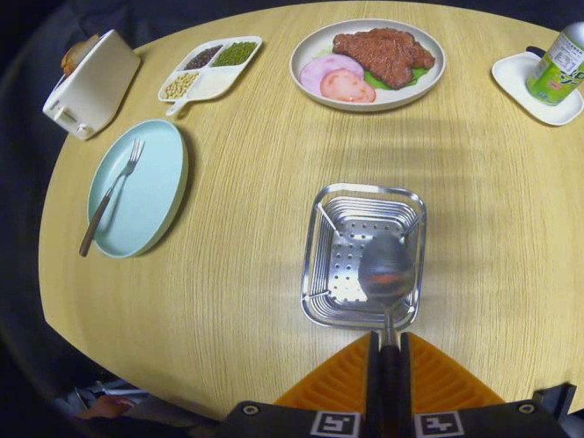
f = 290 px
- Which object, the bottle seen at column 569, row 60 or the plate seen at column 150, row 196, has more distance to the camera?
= plate
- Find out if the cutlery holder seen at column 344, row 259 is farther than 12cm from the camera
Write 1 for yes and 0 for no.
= 1
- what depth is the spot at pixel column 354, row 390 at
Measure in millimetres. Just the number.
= 85
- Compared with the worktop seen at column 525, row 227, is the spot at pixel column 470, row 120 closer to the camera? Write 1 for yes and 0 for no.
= 0
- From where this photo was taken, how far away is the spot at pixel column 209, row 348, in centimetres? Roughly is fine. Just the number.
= 30
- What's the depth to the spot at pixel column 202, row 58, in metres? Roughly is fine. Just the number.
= 0.41
